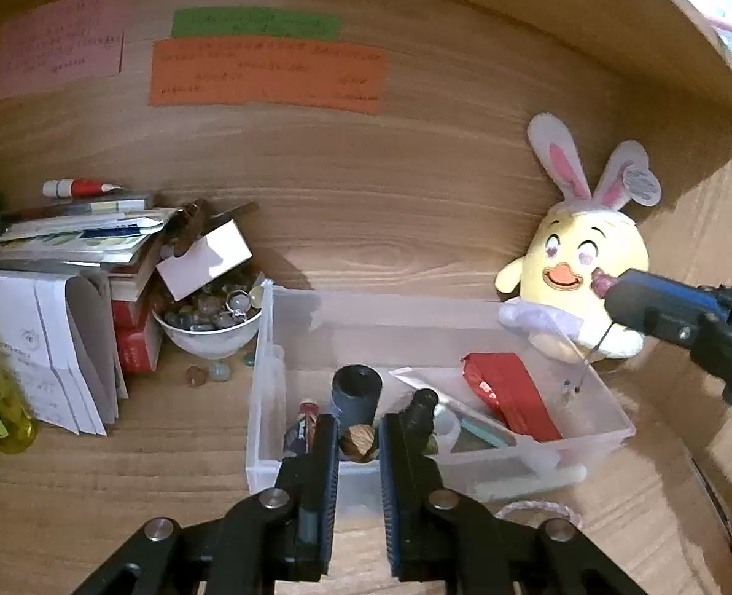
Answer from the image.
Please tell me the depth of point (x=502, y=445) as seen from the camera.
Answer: 9.9 inches.
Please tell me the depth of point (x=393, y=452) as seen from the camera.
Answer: 3.7 inches.
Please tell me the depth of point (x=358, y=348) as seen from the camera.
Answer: 12.8 inches.
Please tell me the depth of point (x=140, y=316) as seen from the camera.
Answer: 10.0 inches.
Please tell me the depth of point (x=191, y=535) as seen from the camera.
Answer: 2.5 inches.
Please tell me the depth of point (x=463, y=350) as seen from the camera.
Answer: 13.6 inches.
